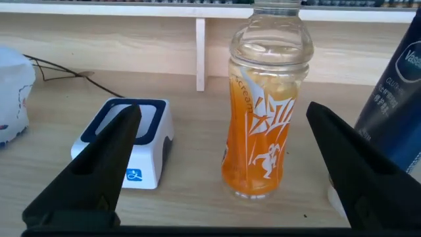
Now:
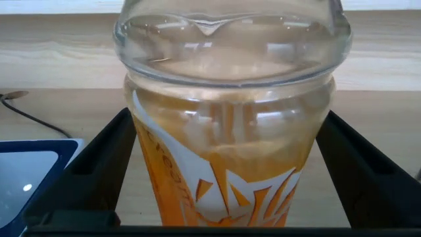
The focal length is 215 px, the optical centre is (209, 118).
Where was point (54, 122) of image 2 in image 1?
[124, 94]
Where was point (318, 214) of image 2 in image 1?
[311, 152]
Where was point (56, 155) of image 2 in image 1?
[155, 108]
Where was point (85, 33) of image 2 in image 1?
[143, 28]
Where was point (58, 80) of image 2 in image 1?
[117, 64]
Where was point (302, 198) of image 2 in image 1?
[302, 144]
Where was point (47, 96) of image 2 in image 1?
[110, 76]
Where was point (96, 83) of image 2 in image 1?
[146, 68]
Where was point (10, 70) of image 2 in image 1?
[82, 55]
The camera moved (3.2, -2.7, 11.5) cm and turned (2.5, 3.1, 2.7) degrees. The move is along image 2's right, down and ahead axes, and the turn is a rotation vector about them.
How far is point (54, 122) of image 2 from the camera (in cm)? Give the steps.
Match in image 1: (124, 94)
Lens distortion: small
Corrected for the turn = (124, 94) rotated by (-2.5, -3.1, -2.7) degrees = (110, 107)
Shift in x = 110 - 54 = 56 px
Pixels from centre = 110 - 209 = -99 px
Depth = (focal length * move right - pixels from centre * move ahead) / shift = (215 * 3.2 - (-99) * 11.5) / 56 = (688 - (-1138.5)) / 56 = 1826.5 / 56 = 32.6 cm
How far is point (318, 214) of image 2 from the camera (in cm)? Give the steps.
Match in image 1: (311, 152)
Lens distortion: small
Corrected for the turn = (311, 152) rotated by (-2.5, -3.1, -2.7) degrees = (299, 156)
Shift in y = 156 - 214 = -58 px
Pixels from centre = 156 - 118 = 38 px
Depth = (focal length * move down - pixels from centre * move ahead) / shift = (215 * (-2.7) - 38 * 11.5) / (-58) = (-580.5 - 437) / (-58) = -1017.5 / (-58) = 17.5 cm
